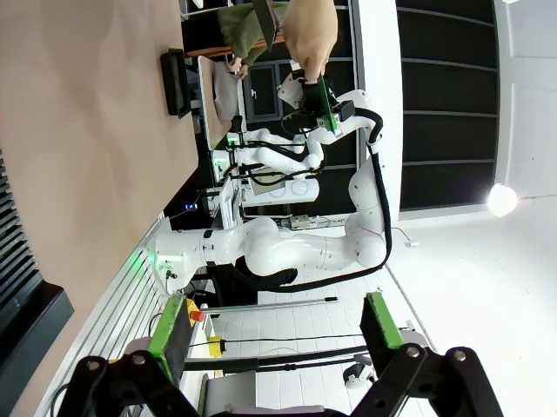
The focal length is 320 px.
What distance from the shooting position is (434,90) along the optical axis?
4398 millimetres

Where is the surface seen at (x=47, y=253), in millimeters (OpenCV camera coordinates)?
(-252, 44, 278)

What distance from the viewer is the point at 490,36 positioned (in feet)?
12.953

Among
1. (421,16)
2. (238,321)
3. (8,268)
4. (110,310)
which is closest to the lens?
(8,268)

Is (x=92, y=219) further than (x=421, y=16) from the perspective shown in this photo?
No

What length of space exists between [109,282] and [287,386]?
268.9 cm

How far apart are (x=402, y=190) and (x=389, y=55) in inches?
88.77

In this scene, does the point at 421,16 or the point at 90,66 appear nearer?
the point at 90,66

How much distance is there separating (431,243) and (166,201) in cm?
460.6

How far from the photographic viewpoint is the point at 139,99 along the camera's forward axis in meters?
0.568

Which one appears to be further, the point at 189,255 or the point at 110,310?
the point at 189,255

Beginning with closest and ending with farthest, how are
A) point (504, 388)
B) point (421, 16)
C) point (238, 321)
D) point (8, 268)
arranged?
point (8, 268)
point (504, 388)
point (238, 321)
point (421, 16)

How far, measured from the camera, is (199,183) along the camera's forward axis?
6.417ft

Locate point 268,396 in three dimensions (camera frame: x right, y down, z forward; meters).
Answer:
(-0.088, 1.660, 2.522)

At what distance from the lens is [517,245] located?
396.1 centimetres

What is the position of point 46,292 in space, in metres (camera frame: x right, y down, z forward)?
(-0.213, 0.073, 0.228)

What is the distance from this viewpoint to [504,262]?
3677 mm

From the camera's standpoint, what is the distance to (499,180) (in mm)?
4869

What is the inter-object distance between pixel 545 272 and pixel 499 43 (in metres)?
3.858

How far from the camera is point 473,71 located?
13.892 ft

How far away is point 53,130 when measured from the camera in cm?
29.8

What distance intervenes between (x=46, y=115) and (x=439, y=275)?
431.2 cm

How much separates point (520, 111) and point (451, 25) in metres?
1.820
